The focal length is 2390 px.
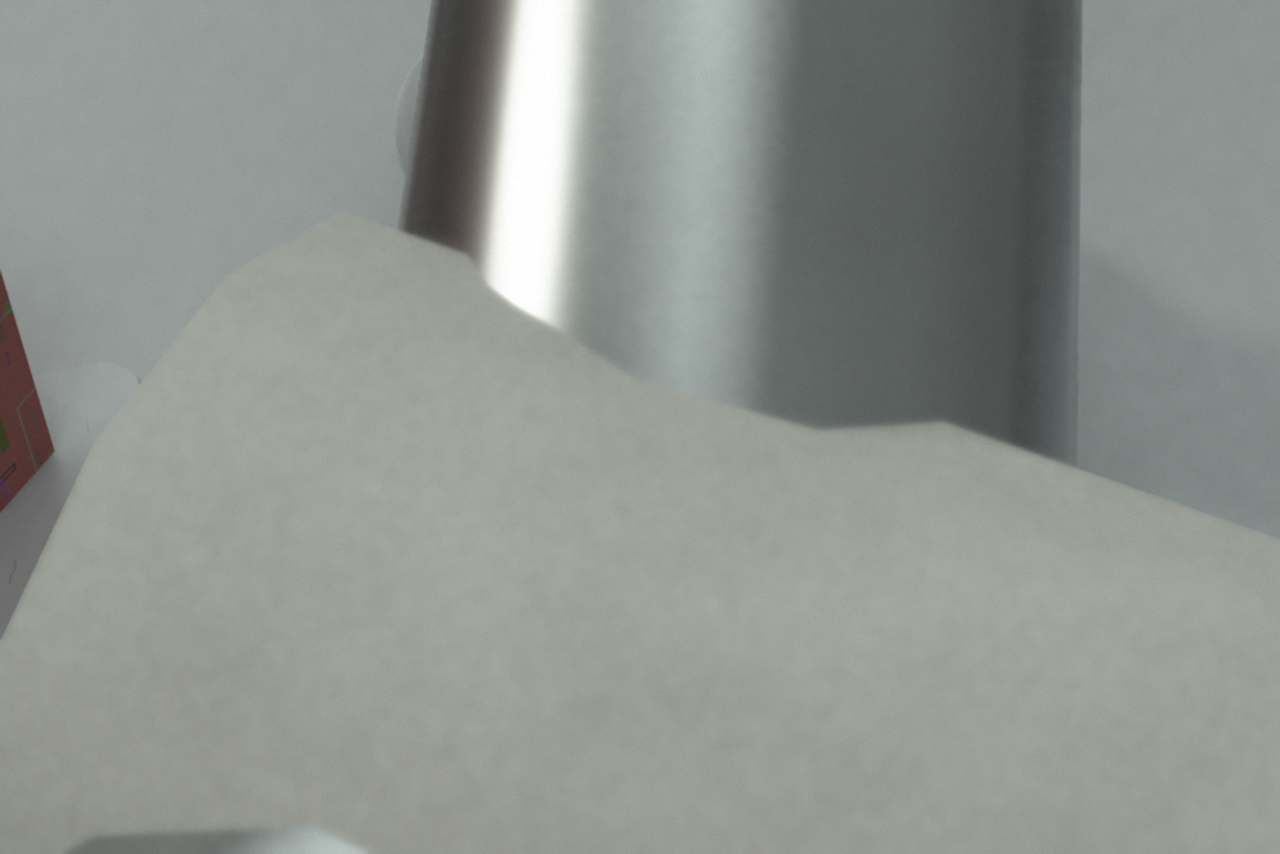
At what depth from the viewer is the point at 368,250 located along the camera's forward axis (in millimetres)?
171

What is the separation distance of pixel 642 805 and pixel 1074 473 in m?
0.040

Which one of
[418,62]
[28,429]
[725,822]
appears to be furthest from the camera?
[418,62]

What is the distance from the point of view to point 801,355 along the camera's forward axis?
161mm

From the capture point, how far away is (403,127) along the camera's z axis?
1.918 ft

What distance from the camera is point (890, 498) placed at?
152mm

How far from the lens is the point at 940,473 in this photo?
157 mm

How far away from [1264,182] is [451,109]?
48.2 cm

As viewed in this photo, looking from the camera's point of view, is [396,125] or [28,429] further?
[396,125]

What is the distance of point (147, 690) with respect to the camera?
14.8cm

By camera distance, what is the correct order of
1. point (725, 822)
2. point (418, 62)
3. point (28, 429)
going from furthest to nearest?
1. point (418, 62)
2. point (28, 429)
3. point (725, 822)

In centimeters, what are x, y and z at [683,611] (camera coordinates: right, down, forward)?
(0.3, 1.1, 14.5)

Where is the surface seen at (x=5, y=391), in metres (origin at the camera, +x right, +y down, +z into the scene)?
(-0.143, -0.008, 0.538)

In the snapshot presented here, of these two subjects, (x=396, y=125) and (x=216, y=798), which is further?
(x=396, y=125)

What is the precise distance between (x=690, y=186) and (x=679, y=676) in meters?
0.040

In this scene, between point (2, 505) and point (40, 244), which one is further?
point (40, 244)

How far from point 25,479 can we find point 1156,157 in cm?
30.3

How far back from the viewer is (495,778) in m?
0.142

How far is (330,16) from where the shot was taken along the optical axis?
668mm

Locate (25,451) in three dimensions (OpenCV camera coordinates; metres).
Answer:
(-0.143, 0.006, 0.555)

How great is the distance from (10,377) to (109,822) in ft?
1.330

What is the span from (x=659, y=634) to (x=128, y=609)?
1.33 inches

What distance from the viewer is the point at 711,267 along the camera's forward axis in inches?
6.45
